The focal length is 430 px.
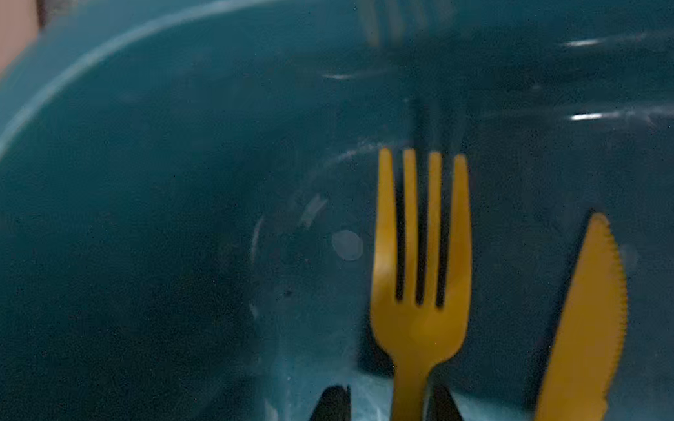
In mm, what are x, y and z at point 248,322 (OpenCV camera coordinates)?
(-20, 24, 110)

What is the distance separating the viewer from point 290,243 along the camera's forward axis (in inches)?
4.20

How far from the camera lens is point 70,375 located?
0.072 meters

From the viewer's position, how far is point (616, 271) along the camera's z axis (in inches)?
3.37

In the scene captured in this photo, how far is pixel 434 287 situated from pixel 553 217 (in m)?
0.030

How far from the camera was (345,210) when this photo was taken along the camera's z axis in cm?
10.2

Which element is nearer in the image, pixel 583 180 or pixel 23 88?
pixel 23 88

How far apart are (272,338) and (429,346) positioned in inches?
1.52

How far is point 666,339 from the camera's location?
0.085 m

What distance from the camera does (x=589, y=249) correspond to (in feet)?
0.284

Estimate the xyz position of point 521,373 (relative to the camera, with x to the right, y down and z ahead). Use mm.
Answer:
(42, 34, 96)

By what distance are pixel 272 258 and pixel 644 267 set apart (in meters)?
0.082

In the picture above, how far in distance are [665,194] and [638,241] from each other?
10 millimetres

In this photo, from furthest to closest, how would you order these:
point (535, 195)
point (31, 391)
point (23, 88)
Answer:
point (535, 195) > point (31, 391) > point (23, 88)

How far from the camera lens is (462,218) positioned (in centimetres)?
9.4

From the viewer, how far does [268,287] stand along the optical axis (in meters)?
0.109

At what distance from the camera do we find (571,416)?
0.094m

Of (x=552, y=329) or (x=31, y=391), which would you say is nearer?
(x=31, y=391)

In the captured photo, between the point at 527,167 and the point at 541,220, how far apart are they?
0.037ft

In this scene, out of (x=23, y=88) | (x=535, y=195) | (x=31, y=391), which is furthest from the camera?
(x=535, y=195)

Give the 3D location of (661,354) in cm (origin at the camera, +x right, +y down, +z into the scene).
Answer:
(6.8, 2.8, 8.6)

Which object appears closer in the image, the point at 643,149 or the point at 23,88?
the point at 23,88

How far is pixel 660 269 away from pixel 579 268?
1.6cm
